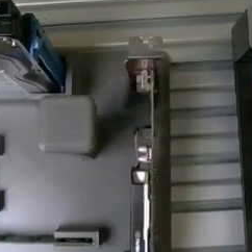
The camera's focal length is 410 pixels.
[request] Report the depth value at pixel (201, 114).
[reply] Approximately 35.8 cm.
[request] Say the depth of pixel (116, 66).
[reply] Approximately 35.4 cm.
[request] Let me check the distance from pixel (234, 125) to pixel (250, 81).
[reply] Approximately 4.0 cm.
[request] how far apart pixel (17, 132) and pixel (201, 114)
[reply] Approximately 15.8 cm.
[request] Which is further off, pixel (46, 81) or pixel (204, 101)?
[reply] Pixel (204, 101).
